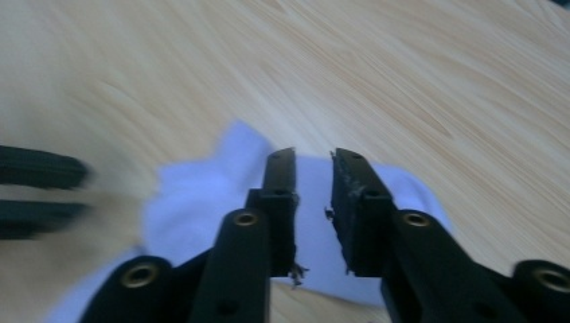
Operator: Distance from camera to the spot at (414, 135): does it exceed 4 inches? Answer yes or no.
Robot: Yes.
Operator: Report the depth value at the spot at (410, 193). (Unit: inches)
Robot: 7.4 inches.
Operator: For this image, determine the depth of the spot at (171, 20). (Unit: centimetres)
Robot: 25.6 centimetres.
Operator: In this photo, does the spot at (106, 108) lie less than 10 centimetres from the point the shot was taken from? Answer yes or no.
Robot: No.
